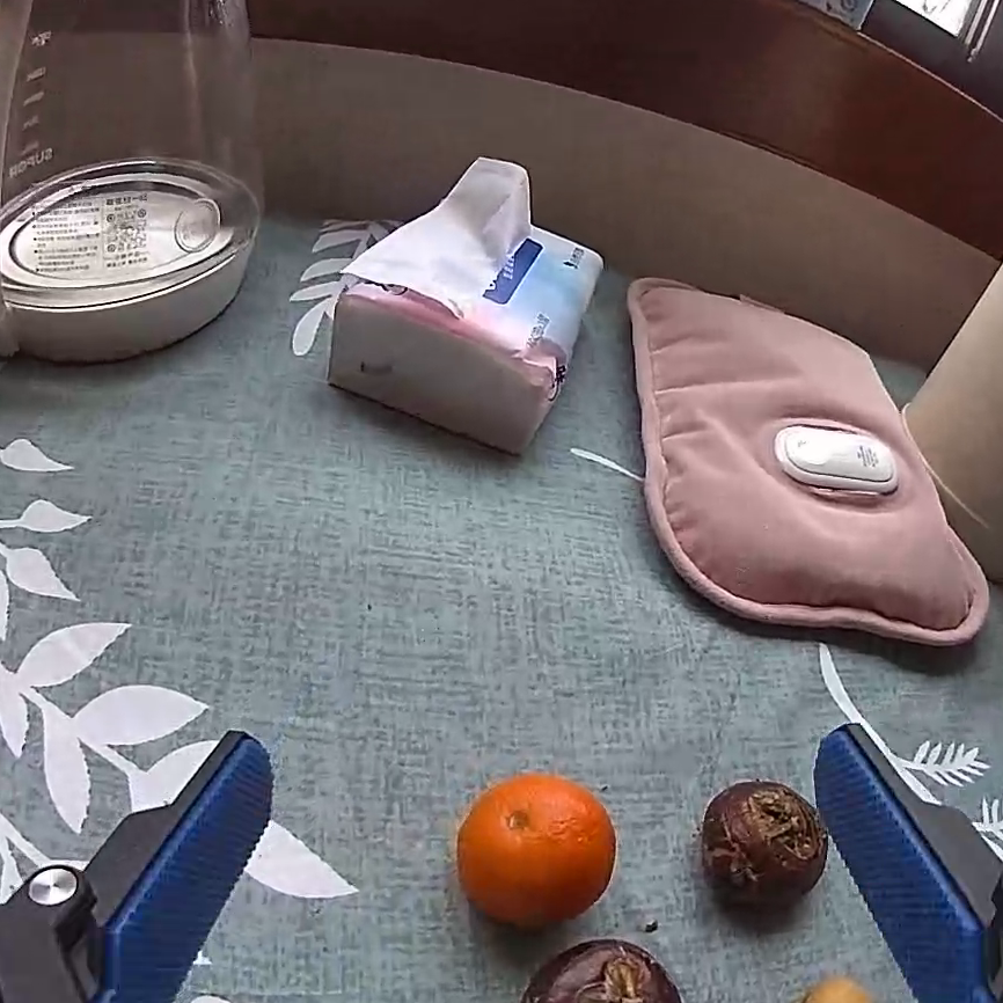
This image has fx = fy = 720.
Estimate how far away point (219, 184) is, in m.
0.26
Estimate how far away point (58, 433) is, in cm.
22.6
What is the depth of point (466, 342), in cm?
26.6
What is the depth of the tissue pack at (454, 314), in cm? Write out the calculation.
Physical size: about 8.7 cm
Edge pixels: (368, 281), (568, 358)
Size in the image = sqrt((568 - 368)^2 + (358 - 281)^2) = 214 px
Distance = focal length * physical size / size in the image = 720 * 8.7 / 214 = 29.3 cm
